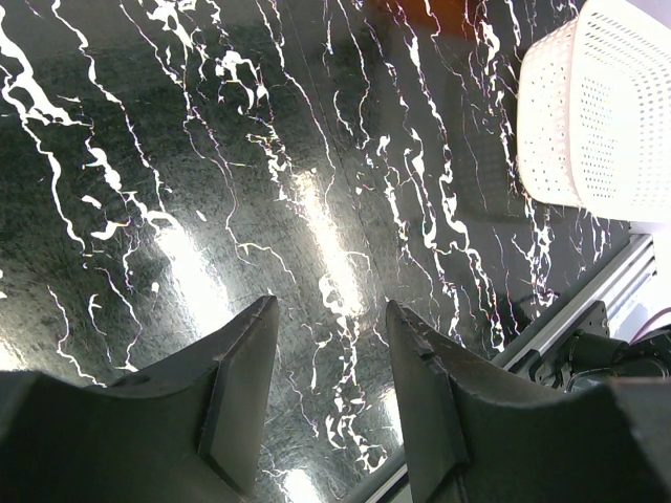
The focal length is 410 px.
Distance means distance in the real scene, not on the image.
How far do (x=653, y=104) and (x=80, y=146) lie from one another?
0.753 m

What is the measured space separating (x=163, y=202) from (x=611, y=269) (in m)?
0.683

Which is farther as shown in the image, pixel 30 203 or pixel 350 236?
pixel 350 236

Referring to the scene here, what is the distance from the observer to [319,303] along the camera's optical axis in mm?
355

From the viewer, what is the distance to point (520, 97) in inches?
18.86

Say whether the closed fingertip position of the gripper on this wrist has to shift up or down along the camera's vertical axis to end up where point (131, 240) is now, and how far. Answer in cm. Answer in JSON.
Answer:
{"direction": "up", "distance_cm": 2.9}

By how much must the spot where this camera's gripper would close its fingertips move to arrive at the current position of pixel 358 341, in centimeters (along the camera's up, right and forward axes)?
(-6.0, 2.1, 23.1)

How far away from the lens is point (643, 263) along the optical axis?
0.713 meters

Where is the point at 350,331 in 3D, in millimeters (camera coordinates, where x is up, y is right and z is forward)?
(-70, 12, 375)

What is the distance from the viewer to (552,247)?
551mm

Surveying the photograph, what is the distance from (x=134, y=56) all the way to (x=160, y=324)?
0.182 m

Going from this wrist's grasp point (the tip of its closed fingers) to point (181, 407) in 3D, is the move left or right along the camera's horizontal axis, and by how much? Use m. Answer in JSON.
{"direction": "left", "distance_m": 0.020}

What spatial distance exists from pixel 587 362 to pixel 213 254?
0.508 metres

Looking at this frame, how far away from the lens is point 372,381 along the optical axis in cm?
39.2

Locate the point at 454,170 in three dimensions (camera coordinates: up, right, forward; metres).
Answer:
(0.092, 0.126, 0.439)

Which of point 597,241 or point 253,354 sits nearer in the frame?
point 253,354

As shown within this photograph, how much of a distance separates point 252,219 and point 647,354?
0.482 m

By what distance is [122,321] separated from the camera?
0.890 feet

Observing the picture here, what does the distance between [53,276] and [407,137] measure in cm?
31.4

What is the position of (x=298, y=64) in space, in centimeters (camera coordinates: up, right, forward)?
(15.6, -3.2, 33.3)

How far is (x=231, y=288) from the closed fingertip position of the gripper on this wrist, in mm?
180

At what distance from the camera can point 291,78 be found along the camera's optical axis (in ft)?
1.084

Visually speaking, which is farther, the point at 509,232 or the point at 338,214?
the point at 509,232

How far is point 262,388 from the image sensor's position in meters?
0.120

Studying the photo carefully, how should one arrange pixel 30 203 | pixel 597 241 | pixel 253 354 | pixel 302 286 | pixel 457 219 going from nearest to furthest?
pixel 253 354, pixel 30 203, pixel 302 286, pixel 457 219, pixel 597 241

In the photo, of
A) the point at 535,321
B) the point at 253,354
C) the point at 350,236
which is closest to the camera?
the point at 253,354

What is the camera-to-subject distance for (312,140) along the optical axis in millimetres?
344
